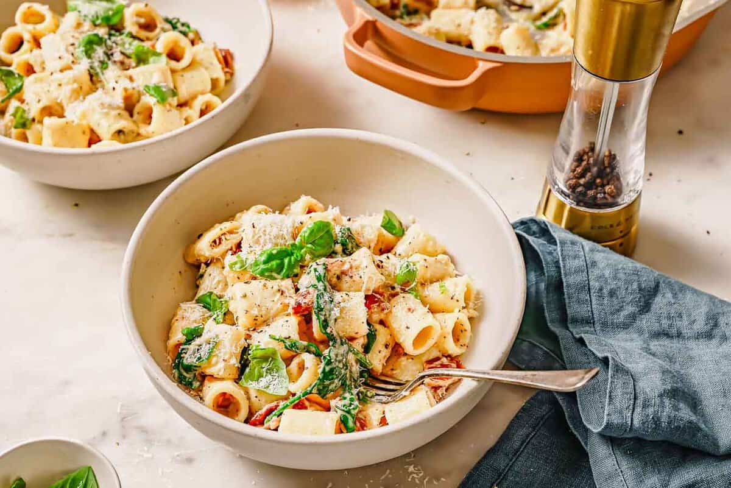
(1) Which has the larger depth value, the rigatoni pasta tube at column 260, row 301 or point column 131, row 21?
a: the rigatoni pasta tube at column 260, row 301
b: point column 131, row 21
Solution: b
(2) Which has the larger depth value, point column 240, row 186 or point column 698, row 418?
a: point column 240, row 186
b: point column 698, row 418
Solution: a
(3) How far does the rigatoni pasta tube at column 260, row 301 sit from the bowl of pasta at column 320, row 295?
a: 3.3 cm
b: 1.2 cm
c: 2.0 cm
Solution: a
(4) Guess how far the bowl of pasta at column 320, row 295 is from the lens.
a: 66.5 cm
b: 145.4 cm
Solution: a
